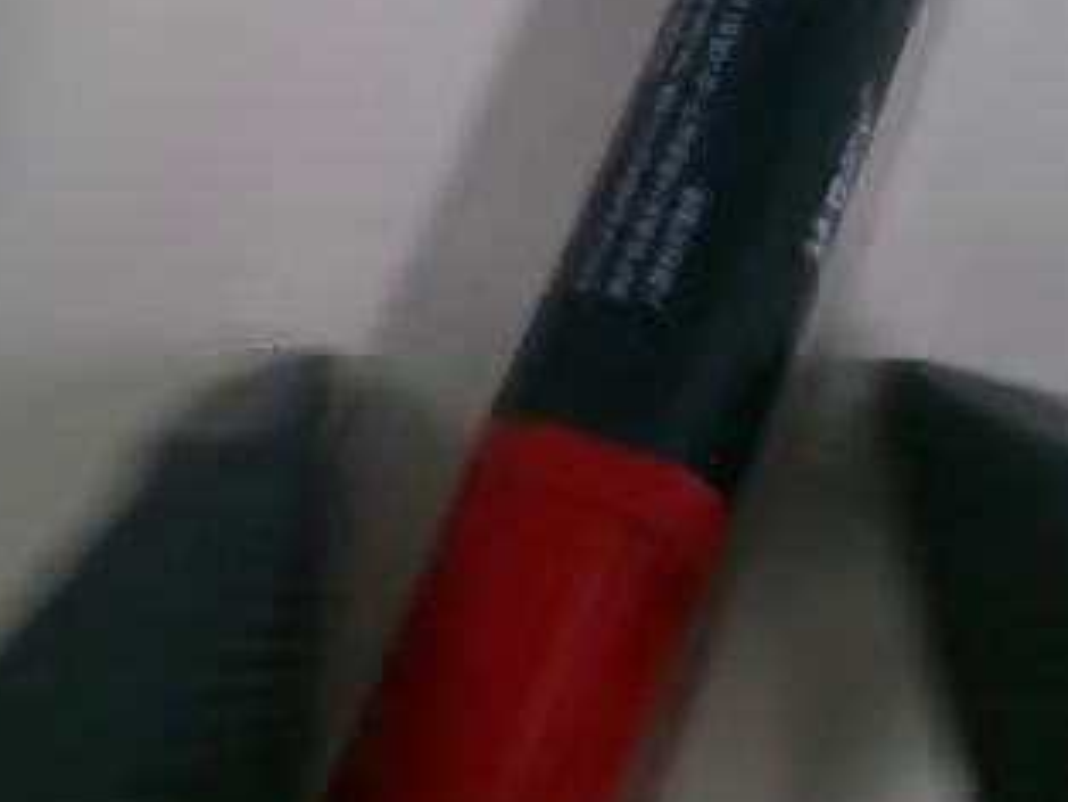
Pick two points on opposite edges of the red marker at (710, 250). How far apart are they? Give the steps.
Real span ~ 1.7 cm
Edges: (587, 198), (813, 294)
Span in pixels = sqrt((813 - 587)**2 + (294 - 198)**2) = 246 px
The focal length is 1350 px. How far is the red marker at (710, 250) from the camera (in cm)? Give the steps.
Depth = focal length * real span / span in pixels = 1350 * 1.7 / 246 = 9.3 cm
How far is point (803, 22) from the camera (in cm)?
9.6
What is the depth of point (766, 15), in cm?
9.6
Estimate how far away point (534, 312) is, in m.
0.098
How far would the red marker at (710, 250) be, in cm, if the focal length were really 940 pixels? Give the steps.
Depth = focal length * real span / span in pixels = 940 * 1.7 / 246 = 6.5 cm
